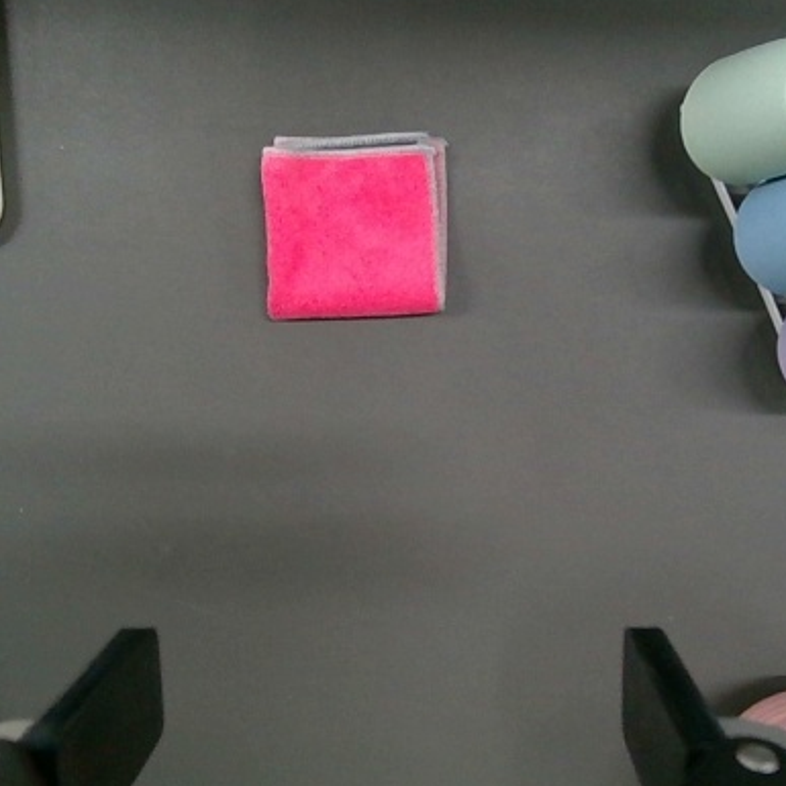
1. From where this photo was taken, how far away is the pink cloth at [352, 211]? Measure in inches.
20.7in
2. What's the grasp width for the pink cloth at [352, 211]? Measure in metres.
0.118m
